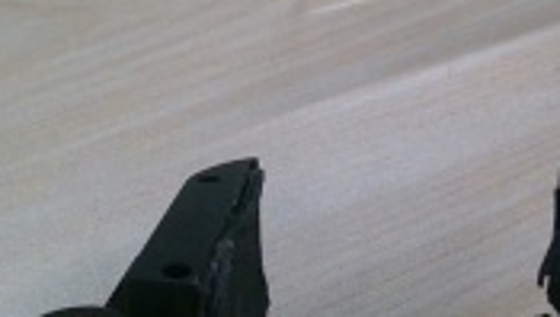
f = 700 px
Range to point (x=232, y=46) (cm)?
17.4 cm.
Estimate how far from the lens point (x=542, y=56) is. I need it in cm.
18.0 cm.
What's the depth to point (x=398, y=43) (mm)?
178 mm.
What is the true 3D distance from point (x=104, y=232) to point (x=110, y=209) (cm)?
0.5 cm.
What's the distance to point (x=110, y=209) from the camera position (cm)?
14.8 cm.
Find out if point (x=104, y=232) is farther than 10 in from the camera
No.
